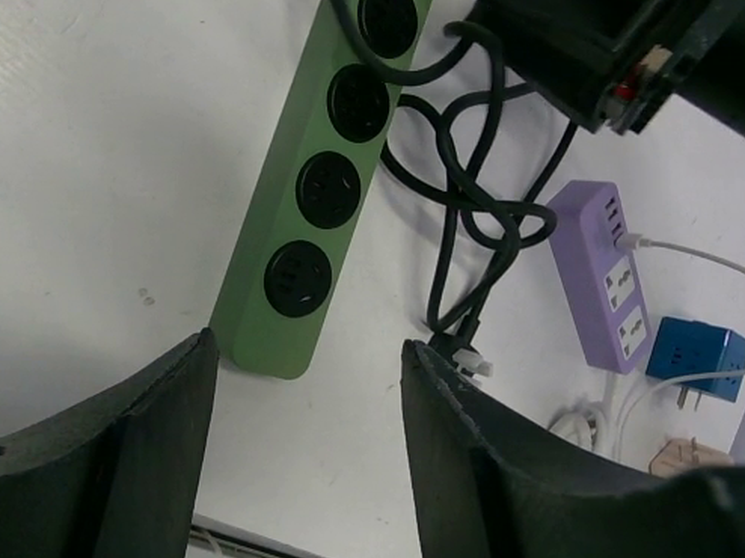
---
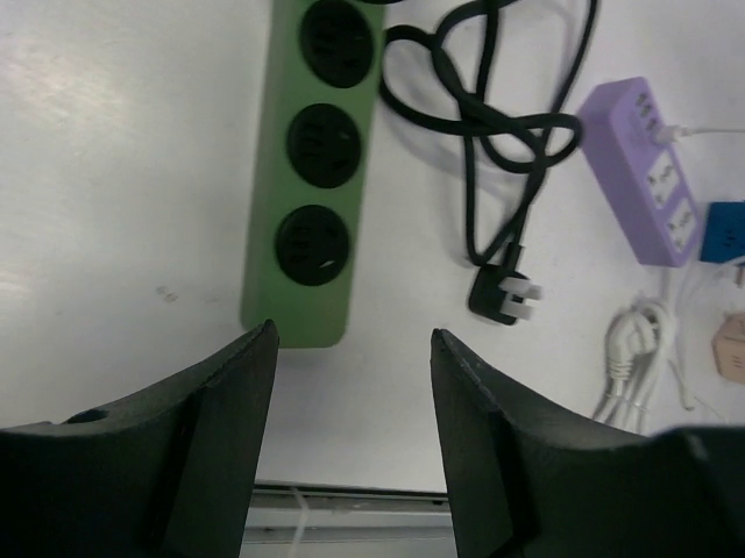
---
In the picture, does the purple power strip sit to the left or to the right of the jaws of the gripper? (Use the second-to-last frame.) right
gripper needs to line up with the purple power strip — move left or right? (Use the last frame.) right
